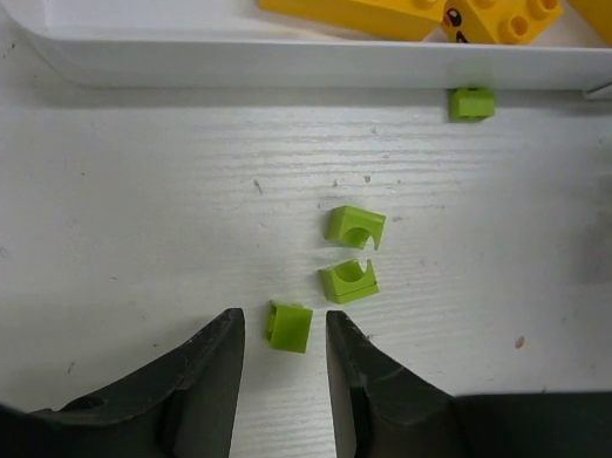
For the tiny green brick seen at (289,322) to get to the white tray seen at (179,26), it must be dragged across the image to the left.
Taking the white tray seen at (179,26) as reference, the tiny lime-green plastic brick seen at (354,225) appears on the right side in the photo.
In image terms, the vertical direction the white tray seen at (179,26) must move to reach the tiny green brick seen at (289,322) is down.
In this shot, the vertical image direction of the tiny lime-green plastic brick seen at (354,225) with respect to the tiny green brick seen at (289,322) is up.
